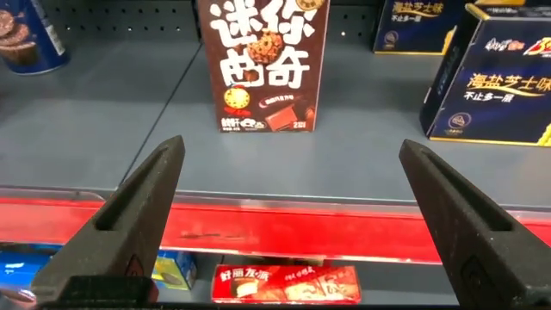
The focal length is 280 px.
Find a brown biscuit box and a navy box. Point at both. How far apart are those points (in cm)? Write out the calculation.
Brown biscuit box: pixel (263, 34), depth ≈ 20.3 cm
Navy box: pixel (486, 107), depth ≈ 23.1 cm
Offset in the image plane ≈ 19.0 cm
Depth offset = 23.1 − 20.3 = 2.8 cm
Straight-line distance = √(offset in the image plane² + depth offset²) = √(19.0² + 2.8²) = 19.2 cm
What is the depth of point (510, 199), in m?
0.21
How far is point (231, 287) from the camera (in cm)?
46.4
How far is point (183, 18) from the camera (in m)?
0.40
